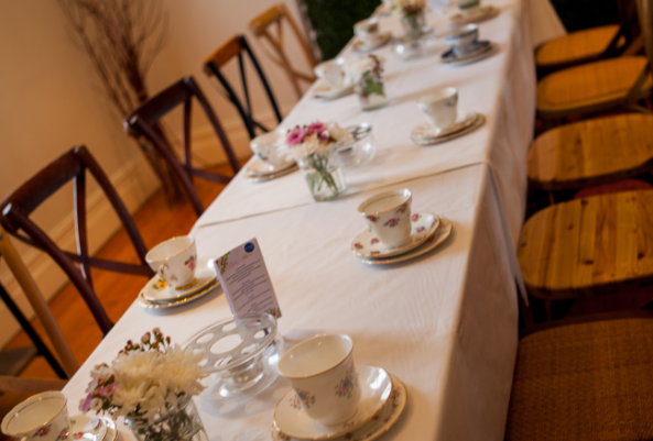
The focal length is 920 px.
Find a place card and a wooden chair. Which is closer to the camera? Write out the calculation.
Place card: at (247, 280), depth ≈ 126.9 cm
Wooden chair: at (161, 144), depth ≈ 208.4 cm
Depths: 126.9 < 208.4
Closer to the camera: place card
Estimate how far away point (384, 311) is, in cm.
126.1
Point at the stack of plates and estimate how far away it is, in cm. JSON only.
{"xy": [413, 249], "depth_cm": 136.4}
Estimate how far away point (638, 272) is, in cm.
149.1
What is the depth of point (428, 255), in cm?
135.5
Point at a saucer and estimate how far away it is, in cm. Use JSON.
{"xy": [420, 249], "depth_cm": 136.3}
